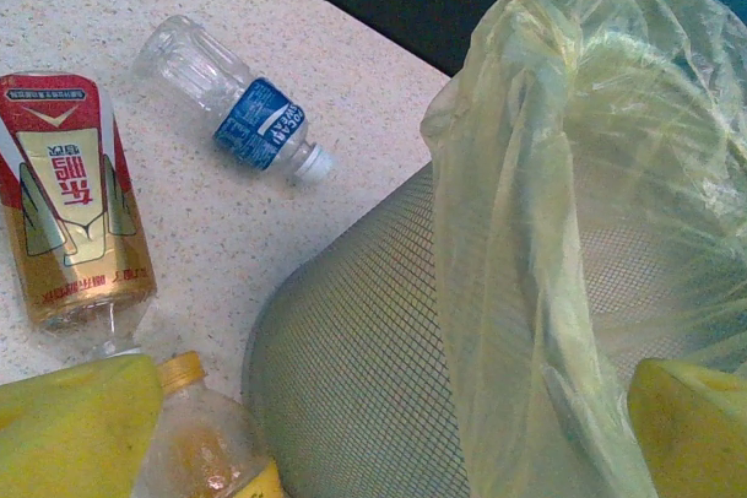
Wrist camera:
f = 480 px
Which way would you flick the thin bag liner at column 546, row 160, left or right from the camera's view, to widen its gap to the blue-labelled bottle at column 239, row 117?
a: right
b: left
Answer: a
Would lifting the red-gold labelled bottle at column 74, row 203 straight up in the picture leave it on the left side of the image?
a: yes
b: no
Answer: a
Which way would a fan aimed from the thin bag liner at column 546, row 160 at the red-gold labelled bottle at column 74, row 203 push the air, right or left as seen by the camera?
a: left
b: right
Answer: a
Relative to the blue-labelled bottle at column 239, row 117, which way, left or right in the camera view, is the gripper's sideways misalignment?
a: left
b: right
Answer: b
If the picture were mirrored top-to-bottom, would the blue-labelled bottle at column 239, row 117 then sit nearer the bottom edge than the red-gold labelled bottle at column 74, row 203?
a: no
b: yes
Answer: b
